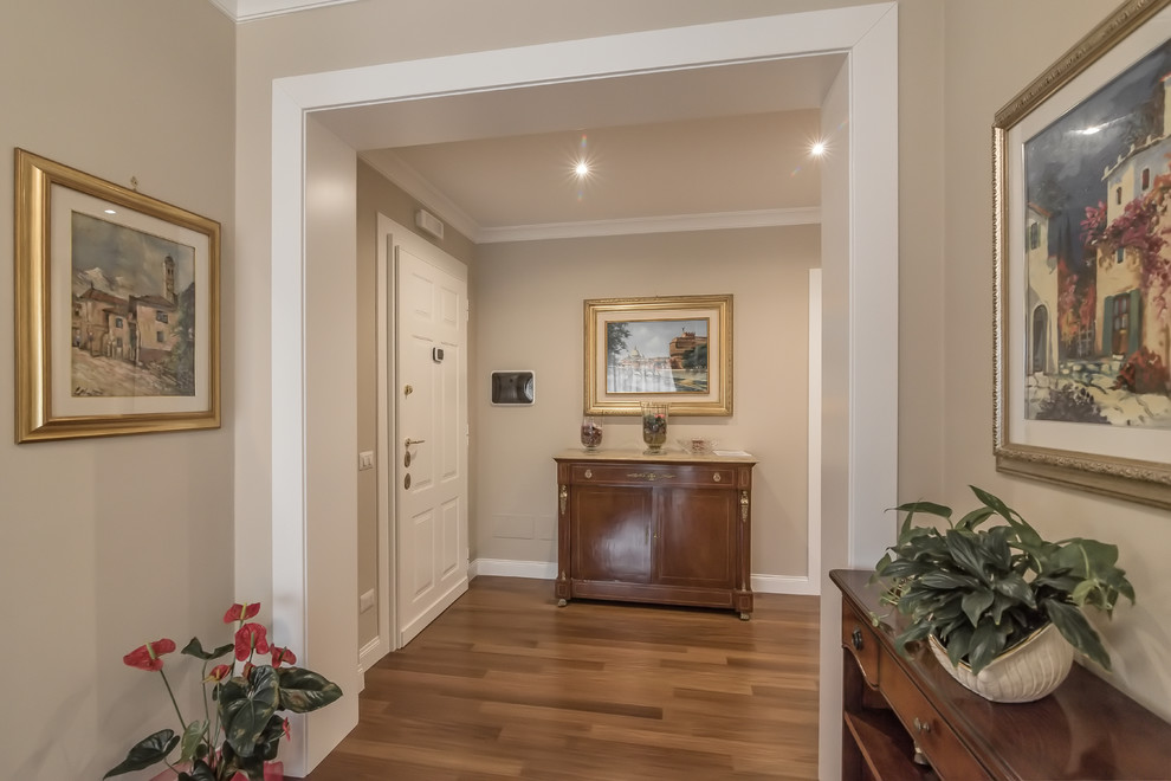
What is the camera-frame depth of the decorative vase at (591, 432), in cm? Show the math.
Opposite edges: (591, 417), (591, 451)
Real span across the view ≈ 25.1 cm
Span in pixels = 451 - 417 = 34 px
Focal length ≈ 510 px
Depth = focal length * real span / span in pixels = 510 * 25.1 / 34 = 376.5 cm
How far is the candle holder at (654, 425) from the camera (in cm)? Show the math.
Opposite edges: (654, 403), (654, 454)
Real span across the view ≈ 35.9 cm
Span in pixels = 454 - 403 = 51 px
Depth = focal length * real span / span in pixels = 510 * 35.9 / 51 = 359.0 cm
